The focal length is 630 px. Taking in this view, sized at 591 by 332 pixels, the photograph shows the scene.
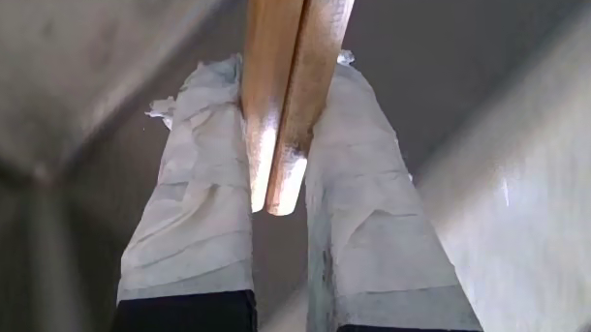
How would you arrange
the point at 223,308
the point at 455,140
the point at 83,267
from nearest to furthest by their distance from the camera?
1. the point at 223,308
2. the point at 455,140
3. the point at 83,267

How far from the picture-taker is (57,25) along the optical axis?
32.9cm

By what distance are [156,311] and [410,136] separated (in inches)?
5.38

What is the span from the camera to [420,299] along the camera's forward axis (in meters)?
0.084

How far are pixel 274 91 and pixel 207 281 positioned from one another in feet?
0.122

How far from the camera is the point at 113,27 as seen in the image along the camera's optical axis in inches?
13.42

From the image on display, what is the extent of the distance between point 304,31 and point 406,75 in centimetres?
12.5

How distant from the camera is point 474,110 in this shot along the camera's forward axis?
192 mm

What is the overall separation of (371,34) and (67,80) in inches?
7.46

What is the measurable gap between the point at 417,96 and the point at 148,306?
0.147 metres

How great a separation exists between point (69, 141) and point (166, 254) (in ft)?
0.952

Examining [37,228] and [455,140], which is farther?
[37,228]

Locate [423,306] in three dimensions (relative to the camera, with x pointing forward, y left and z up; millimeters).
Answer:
(83, -16, -17)

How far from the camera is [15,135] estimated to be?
0.342 meters

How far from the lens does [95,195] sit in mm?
328

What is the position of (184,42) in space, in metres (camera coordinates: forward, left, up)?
(0.349, 0.063, 0.070)

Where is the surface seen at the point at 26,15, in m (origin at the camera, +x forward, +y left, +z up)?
(0.320, 0.145, 0.081)

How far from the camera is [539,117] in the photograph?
0.633ft

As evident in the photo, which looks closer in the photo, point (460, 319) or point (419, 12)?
point (460, 319)

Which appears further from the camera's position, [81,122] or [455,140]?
[81,122]

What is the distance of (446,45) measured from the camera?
0.695ft

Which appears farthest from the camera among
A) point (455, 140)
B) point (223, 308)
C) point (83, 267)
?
point (83, 267)

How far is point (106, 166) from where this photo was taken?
0.335 m
